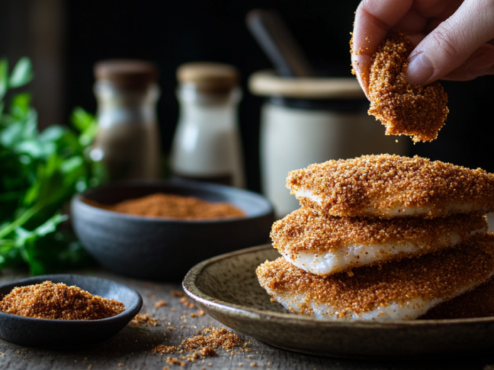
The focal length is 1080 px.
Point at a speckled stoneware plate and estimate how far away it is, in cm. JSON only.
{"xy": [389, 338], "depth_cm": 53.3}
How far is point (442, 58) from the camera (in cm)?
60.9
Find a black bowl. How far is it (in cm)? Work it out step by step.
Position in the image: (165, 234)
Endpoints: (76, 233), (272, 223)
Apparent size = sqrt((272 - 76)**2 + (233 - 223)**2) = 196 px
Real size ~ 12.7 cm
Depth = focal length * real size / apparent size = 1080 * 12.7 / 196 = 70.0 cm
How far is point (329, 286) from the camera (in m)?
0.583
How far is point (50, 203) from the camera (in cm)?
77.0
